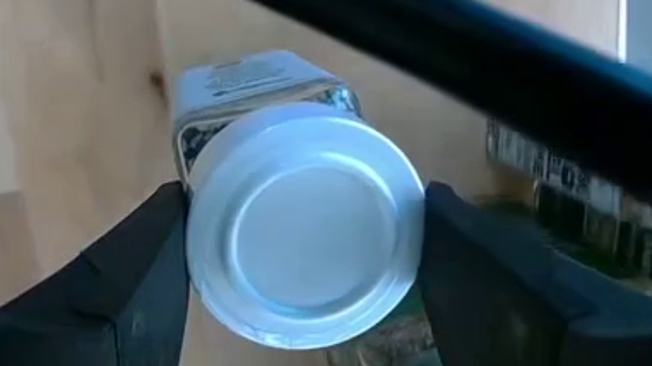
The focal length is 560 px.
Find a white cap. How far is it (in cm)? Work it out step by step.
Position in the image: (305, 207)
Opposite edges: (298, 348), (312, 102)
Size in pixels = sqrt((312 - 298)^2 + (348 - 102)^2) = 246 px
True size ≈ 4.4 cm
Depth = focal length * true size / size in pixels = 560 * 4.4 / 246 = 10.0 cm
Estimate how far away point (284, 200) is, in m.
0.096
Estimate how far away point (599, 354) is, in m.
0.054
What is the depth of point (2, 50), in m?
0.251
